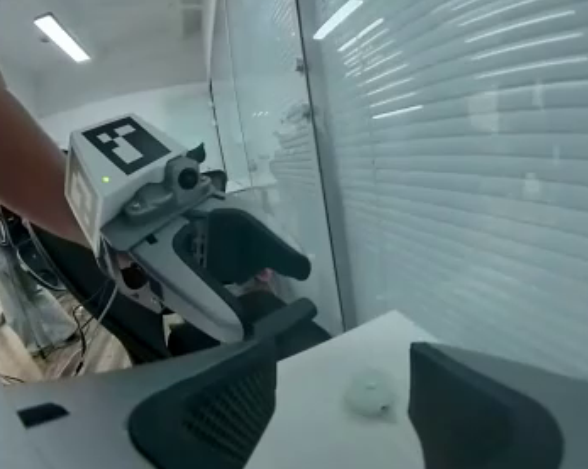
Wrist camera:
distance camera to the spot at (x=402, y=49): 10.6 inches
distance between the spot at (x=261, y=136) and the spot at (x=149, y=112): 142.5 inches
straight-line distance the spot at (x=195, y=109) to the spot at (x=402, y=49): 166.7 inches
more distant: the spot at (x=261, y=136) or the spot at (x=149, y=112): The spot at (x=149, y=112)
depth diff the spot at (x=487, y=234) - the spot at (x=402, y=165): -4.1 inches
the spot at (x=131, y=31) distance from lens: 111.4 inches
